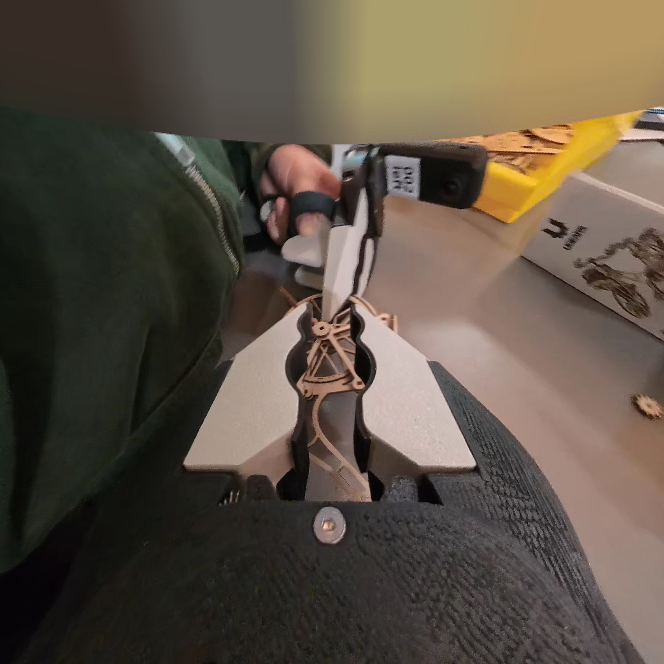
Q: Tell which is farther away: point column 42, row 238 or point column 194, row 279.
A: point column 194, row 279
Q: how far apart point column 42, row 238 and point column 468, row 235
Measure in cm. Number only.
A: 31.8
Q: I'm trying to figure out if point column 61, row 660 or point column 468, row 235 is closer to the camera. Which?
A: point column 61, row 660
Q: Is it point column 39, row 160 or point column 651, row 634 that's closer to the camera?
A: point column 39, row 160
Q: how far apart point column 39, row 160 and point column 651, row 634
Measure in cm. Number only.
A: 31.0
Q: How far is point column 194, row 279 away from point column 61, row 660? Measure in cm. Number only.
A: 13.5
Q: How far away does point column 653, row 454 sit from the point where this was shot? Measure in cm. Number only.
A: 17.0
